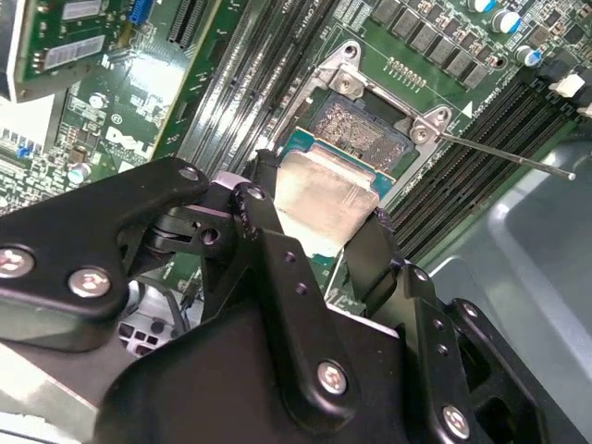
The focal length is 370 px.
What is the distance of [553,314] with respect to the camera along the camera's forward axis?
15.7 centimetres

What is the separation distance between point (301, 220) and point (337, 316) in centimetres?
6.9

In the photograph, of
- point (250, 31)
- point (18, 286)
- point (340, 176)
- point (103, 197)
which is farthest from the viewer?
point (250, 31)

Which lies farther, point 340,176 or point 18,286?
point 340,176

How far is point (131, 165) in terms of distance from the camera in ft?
0.660

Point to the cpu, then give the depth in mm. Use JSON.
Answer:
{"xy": [324, 199], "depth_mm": 144}

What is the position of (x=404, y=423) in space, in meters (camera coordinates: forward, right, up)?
(0.069, 0.021, -0.039)

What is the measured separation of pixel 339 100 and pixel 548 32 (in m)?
0.095

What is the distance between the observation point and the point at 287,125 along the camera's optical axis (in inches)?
7.27

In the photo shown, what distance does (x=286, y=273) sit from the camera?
8.0 cm

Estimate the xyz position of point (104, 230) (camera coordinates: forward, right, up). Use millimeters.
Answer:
(71, -37, -2)

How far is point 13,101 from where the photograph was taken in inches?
4.49

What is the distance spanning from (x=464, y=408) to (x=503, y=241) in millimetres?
151

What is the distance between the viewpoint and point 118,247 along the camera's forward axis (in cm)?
7.7

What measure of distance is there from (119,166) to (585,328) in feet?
0.760

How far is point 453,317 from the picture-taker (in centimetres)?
10.9

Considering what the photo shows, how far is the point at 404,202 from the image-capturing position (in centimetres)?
21.0

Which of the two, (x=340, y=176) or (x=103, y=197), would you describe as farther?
(x=340, y=176)
